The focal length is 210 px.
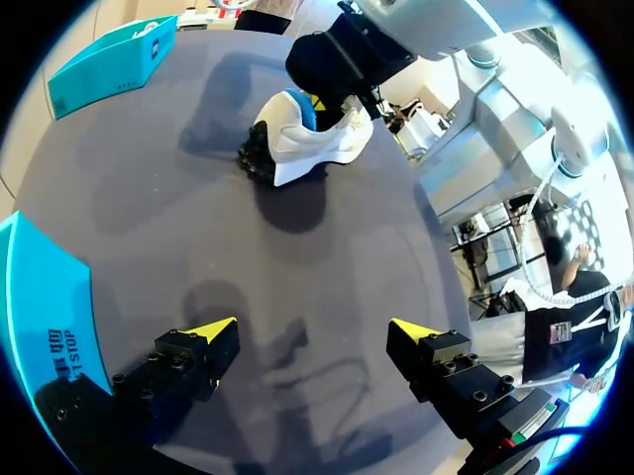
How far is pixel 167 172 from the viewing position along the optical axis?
0.222m

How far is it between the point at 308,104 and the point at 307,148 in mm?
57

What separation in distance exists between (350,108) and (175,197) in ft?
0.866

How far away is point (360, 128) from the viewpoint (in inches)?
12.32

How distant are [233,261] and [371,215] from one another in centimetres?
23.1

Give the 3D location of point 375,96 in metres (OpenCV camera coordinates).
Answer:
(0.069, -0.165, 0.188)

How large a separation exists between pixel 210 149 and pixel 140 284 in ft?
0.687

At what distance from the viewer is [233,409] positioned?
158mm

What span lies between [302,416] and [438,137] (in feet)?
8.247

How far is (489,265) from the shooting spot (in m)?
1.901

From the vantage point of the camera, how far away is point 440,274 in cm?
36.8

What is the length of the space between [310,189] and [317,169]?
0.046 meters

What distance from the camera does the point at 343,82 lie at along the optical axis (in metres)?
0.146

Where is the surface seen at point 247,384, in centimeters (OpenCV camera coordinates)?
(-7.2, 15.1, 17.6)

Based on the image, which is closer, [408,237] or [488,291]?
[408,237]

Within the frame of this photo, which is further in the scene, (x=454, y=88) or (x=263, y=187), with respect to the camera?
(x=454, y=88)

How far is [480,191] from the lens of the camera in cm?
57.1

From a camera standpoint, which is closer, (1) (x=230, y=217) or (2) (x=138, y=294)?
(2) (x=138, y=294)

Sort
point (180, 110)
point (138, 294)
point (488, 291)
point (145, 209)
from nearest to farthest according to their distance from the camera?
point (138, 294)
point (145, 209)
point (180, 110)
point (488, 291)

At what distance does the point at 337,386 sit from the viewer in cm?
21.2

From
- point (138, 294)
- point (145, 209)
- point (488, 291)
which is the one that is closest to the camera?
point (138, 294)

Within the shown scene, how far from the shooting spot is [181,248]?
20.1 cm

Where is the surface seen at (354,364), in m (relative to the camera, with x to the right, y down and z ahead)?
(0.050, 0.157, 0.232)
